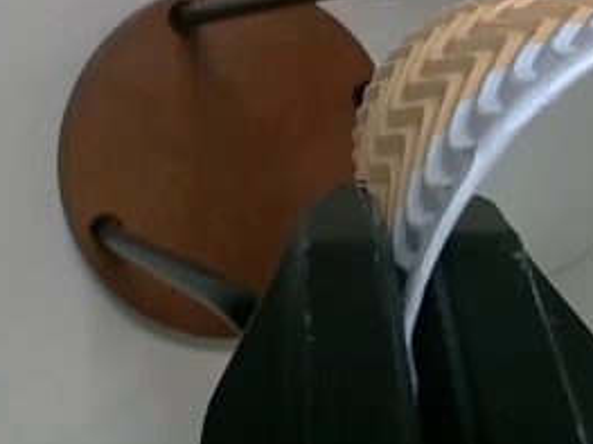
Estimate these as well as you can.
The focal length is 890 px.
Input: Answer this for the image: the point at <43, 316> closer to the camera than the point at <465, 395>?
Options: No | Yes
Output: No
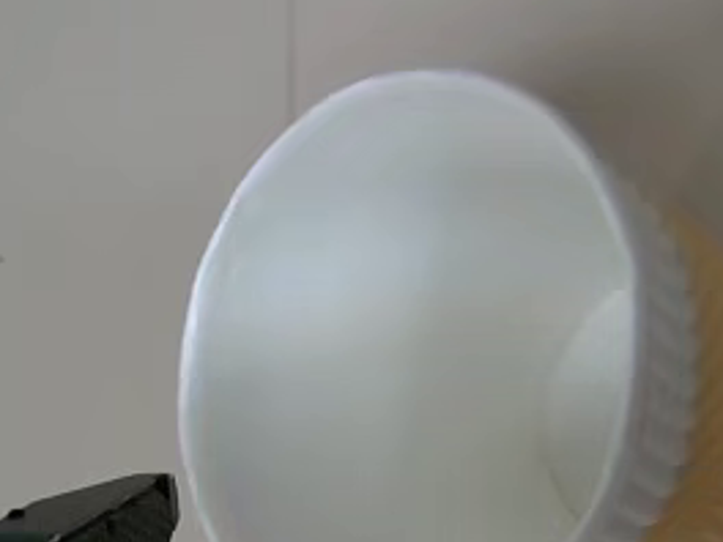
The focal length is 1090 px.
Input: Answer this for the image: the point at <357, 422> closer to the camera than the point at <45, 535>?
Options: Yes | No
Output: No
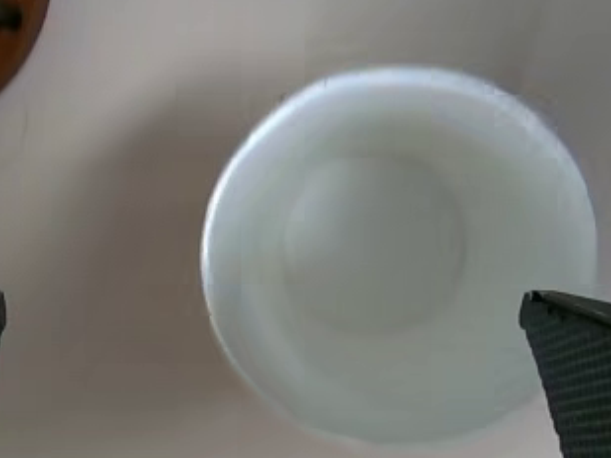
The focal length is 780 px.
Input: Answer this for the image: the point at <109, 208> closer to the camera than the point at <313, 93>?
Options: No | Yes
Output: No
